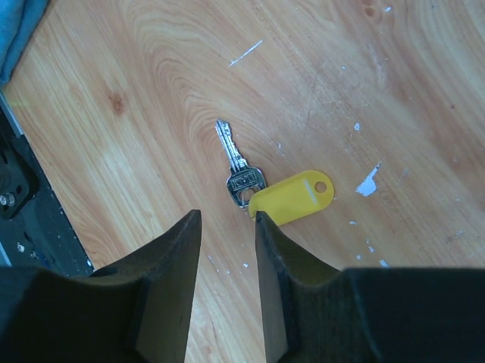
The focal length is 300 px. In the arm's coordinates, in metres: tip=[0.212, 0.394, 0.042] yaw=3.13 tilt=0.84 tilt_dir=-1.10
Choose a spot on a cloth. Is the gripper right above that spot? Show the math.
Cloth: at (20, 15)
Where the gripper would land: (249, 207)
Error right in the image ≈ -0.187 m
Error up in the image ≈ 0.132 m
Image right, in the arm's axes = (cos(yaw), sin(yaw)) = (cos(3.13), sin(3.13)) = (-1.000, 0.012)
Image up, in the arm's axes = (-sin(yaw), cos(yaw)) = (-0.012, -1.000)
Move = error right × image right + error up × image up = -0.187 × (-1.000, 0.012) + 0.132 × (-0.012, -1.000) = (0.185, -0.134) m
Target = tip + move = (0.212, 0.394) + (0.185, -0.134) = (0.397, 0.260) m
Distance to move = √(0.185² + (-0.134)²) = 0.228 m
Lined up (within 0.02 m)? 0.228 ≥ 0.02, so no
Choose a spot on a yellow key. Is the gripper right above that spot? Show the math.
Yellow key: at (300, 196)
Where the gripper would land: (249, 207)
Error right in the image ≈ 0.031 m
Error up in the image ≈ 0.010 m
Image right, in the arm's axes = (cos(yaw), sin(yaw)) = (cos(3.13), sin(3.13)) = (-1.000, 0.012)
Image up, in the arm's axes = (-sin(yaw), cos(yaw)) = (-0.012, -1.000)
Move = error right × image right + error up × image up = 0.031 × (-1.000, 0.012) + 0.010 × (-0.012, -1.000) = (-0.031, -0.010) m
Target = tip + move = (0.212, 0.394) + (-0.031, -0.010) = (0.181, 0.384) m
Distance to move = √((-0.031)² + (-0.010)²) = 0.033 m
Lined up (within 0.02 m)? 0.033 ≥ 0.02, so no
